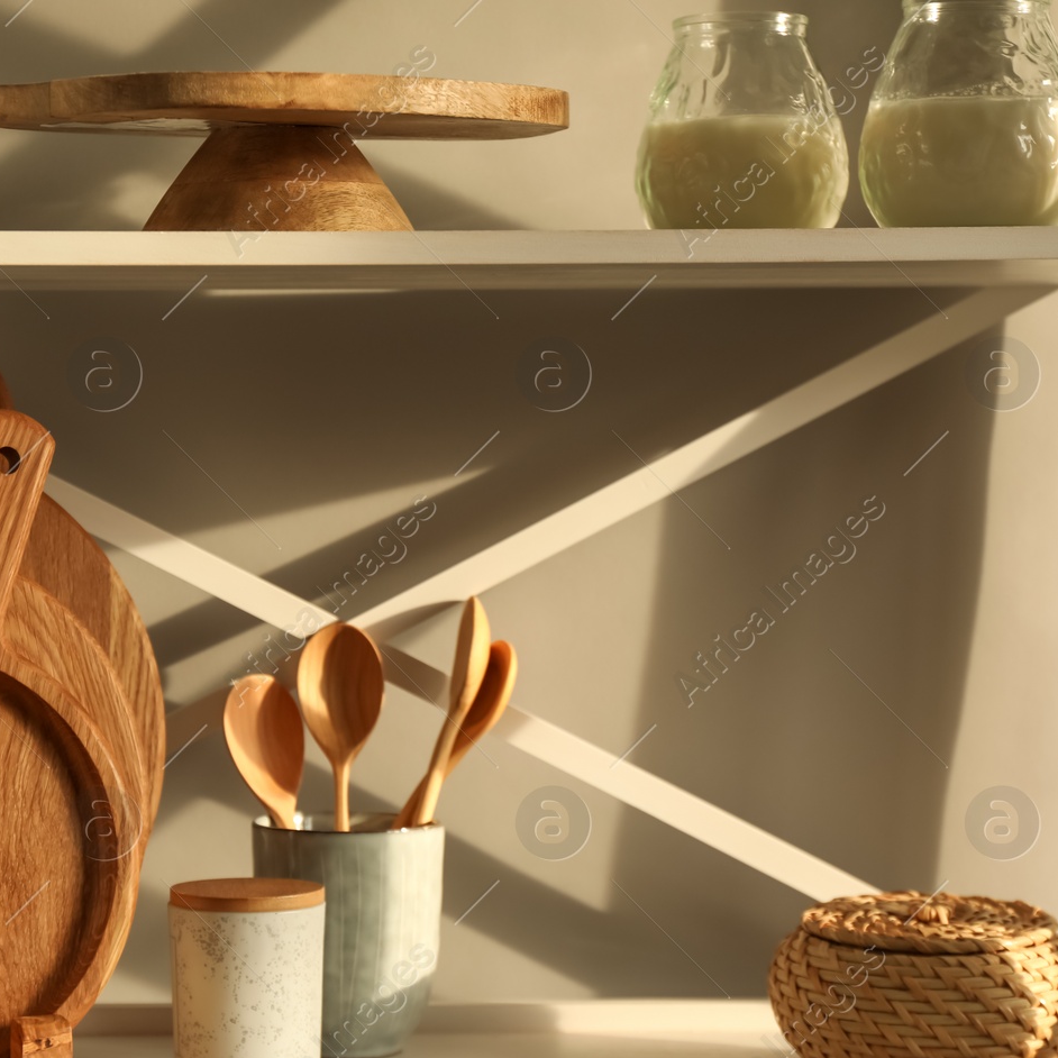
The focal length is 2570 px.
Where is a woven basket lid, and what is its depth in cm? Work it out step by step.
Position in the image: (930, 922)
Edges: (804, 919), (1057, 926)
Apparent span = √((1057 − 804)² + (926 − 919)²) = 253 px
Actual span ≈ 12.9 cm
Distance = focal length × actual span ÷ apparent span = 2570 × 12.9 ÷ 253 = 131.0 cm
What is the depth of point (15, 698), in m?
1.255
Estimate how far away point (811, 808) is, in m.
1.471
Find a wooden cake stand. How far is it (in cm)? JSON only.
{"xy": [277, 135], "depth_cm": 128.1}
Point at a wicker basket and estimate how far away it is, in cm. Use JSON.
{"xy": [927, 992], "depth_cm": 126.0}
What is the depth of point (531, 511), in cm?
145.3
